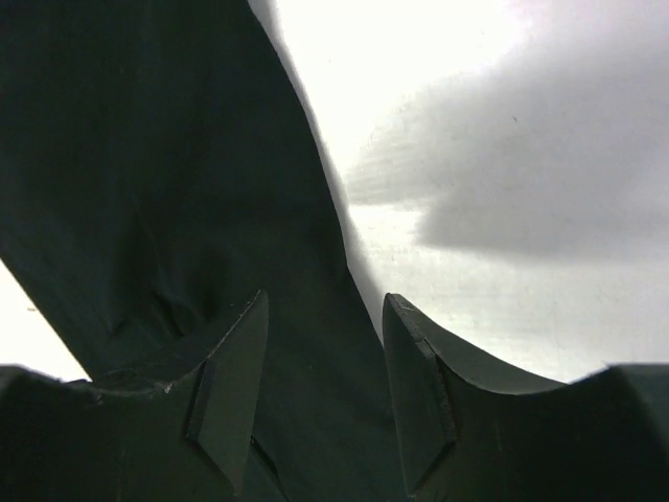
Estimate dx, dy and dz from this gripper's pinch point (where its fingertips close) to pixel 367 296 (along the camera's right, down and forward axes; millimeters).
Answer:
(19, 5, 41)

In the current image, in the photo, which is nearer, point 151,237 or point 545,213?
point 545,213

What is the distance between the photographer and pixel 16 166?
0.758ft

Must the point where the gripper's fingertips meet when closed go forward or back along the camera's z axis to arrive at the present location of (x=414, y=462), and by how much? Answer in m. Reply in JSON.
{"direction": "back", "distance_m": 0.056}

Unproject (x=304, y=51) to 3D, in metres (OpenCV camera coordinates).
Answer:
(-0.010, -0.068, 0.144)

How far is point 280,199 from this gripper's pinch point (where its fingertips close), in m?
0.052

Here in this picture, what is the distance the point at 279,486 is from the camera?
31.0 cm

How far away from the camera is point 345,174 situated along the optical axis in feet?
0.534

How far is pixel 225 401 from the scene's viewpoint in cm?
8.8

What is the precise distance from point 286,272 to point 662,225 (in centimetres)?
14.6

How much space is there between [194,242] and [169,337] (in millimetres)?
85

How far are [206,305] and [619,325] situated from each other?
0.643 ft

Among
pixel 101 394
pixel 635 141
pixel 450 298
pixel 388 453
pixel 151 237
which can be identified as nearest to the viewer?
pixel 101 394

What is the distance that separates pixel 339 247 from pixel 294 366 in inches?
3.50

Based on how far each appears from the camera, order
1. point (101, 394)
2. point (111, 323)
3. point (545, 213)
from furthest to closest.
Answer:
point (111, 323)
point (545, 213)
point (101, 394)

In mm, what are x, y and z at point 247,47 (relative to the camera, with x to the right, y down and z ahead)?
(-31, -72, 149)

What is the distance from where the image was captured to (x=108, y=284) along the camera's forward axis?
0.838 ft

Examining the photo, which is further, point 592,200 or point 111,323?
point 111,323

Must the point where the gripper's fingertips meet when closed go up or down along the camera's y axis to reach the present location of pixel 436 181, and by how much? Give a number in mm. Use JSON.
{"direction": "up", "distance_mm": 42}

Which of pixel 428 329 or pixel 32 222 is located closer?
pixel 428 329

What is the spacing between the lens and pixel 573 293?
0.155 m

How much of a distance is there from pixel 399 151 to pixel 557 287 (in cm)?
8.0

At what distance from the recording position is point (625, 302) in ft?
0.491

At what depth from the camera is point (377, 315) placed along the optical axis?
0.194 metres

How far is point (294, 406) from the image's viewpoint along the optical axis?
0.255 meters

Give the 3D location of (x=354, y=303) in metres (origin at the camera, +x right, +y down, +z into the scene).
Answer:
(0.010, 0.027, 0.194)

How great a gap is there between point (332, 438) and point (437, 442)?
0.667 feet
